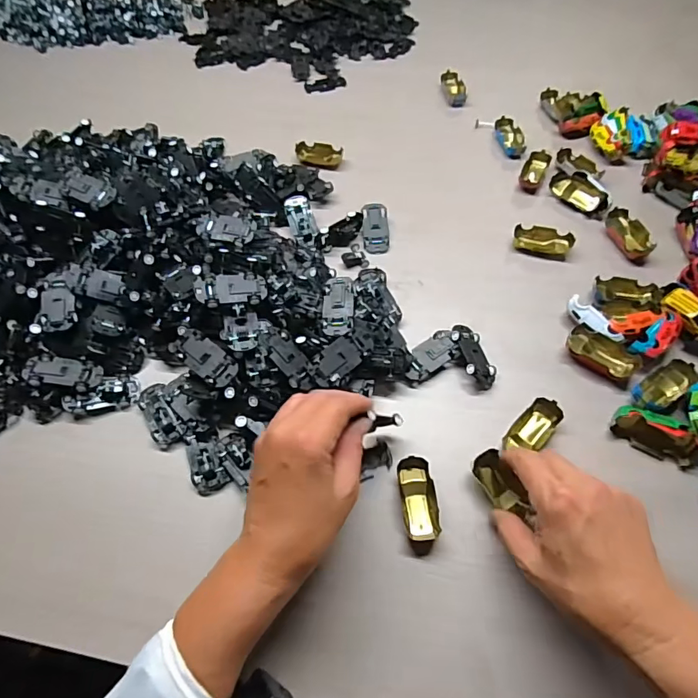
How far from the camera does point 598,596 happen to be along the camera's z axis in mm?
274

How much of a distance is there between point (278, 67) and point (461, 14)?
35.4 cm

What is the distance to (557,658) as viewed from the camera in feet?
1.06

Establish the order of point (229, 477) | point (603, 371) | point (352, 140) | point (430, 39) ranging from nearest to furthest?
point (229, 477) → point (603, 371) → point (352, 140) → point (430, 39)

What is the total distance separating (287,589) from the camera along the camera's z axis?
287mm

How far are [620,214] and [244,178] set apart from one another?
1.474 feet

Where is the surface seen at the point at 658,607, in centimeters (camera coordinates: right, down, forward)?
(18.0, 15.0, 27.1)

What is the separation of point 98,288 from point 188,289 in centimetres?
11.1

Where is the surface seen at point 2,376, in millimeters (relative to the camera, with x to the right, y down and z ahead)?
(-338, 27, 453)

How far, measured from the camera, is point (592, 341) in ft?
1.49

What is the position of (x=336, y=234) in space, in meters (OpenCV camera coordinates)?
(-0.014, -0.131, 0.531)

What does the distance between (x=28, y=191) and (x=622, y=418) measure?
2.000 feet

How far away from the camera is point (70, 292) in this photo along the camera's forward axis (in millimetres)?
453

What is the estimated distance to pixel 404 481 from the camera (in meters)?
0.39

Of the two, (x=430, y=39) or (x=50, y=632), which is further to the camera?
(x=430, y=39)

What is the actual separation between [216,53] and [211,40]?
4.9 cm

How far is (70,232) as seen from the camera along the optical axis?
1.571ft

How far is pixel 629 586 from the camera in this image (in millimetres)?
272

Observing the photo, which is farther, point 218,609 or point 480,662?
point 480,662

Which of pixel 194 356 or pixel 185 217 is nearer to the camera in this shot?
pixel 194 356

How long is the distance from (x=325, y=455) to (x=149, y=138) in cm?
52.6

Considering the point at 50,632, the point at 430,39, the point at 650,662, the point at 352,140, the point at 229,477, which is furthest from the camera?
the point at 430,39

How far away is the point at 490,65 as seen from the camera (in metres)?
0.73
